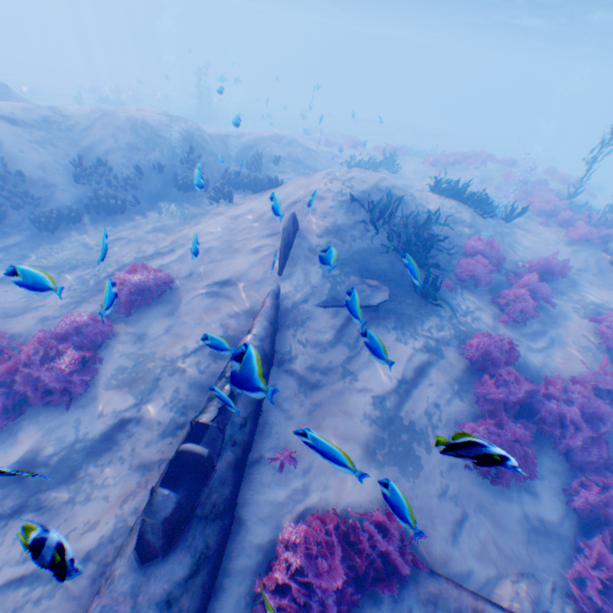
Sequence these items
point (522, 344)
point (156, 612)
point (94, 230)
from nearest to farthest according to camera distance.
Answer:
point (156, 612) < point (522, 344) < point (94, 230)

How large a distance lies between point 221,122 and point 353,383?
3906cm

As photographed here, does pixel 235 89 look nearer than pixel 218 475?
No

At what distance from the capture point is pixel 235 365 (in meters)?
3.36

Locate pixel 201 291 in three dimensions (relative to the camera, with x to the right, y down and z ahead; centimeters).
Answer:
(-261, -39, 788)

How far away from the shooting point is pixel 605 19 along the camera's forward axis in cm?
2763

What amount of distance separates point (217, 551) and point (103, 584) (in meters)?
1.39

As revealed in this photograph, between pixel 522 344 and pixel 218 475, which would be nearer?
pixel 218 475

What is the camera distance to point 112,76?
44457mm

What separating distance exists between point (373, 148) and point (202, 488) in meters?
24.9

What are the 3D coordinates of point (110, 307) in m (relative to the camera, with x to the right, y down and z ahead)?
(-2.59, 0.02, 4.20)

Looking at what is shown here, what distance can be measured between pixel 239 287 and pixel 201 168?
650cm

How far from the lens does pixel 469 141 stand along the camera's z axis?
49.1 meters

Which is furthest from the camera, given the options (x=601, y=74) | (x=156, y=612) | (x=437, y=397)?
(x=601, y=74)

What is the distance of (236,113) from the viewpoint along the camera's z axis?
38.4 m

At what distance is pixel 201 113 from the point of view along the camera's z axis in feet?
110

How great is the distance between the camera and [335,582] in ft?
13.9

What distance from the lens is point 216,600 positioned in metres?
4.40

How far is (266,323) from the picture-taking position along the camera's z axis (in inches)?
273

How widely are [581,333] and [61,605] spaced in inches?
467

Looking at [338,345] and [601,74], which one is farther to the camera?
[601,74]

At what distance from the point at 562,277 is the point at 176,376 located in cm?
1160

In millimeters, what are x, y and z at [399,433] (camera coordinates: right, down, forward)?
(1806, 2464, 6233)
